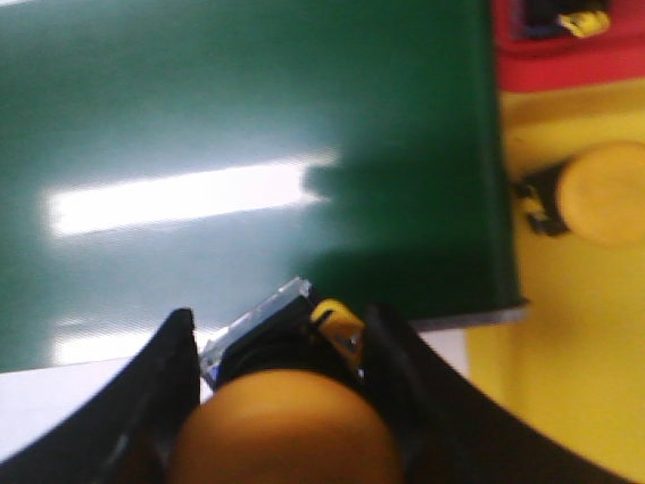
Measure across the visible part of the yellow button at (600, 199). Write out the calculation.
Physical span ≈ 3.3 cm
Opposite edges: (600, 146), (600, 243)
Span in the image = 243 − 146 = 97 px
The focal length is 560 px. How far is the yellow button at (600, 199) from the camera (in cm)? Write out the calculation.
Depth = focal length × physical span / span in the image = 560 × 3.3 / 97 = 19.1 cm
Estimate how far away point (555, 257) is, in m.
0.264
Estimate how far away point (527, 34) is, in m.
0.249
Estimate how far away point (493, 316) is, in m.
0.202
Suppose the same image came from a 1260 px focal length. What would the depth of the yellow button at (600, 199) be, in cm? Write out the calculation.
Depth = focal length × physical span / span in the image = 1260 × 3.3 / 97 = 42.9 cm
